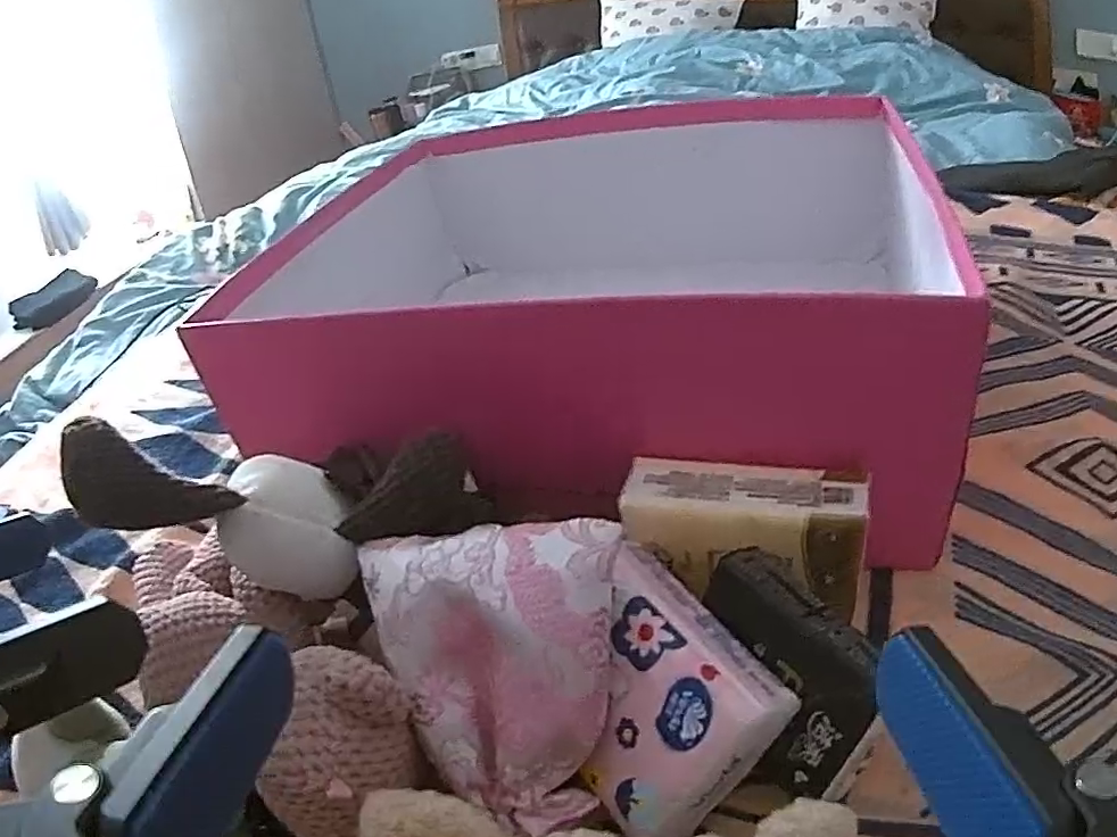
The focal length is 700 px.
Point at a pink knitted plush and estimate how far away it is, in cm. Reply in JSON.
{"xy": [321, 746], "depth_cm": 15.0}
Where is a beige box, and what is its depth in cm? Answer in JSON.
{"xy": [745, 508], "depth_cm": 19.1}
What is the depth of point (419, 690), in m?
0.166
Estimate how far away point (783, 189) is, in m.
0.374
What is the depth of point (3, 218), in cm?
171.4
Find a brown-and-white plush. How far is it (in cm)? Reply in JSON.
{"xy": [290, 520], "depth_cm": 18.5}
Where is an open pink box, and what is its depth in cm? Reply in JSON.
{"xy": [586, 395], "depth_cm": 20.8}
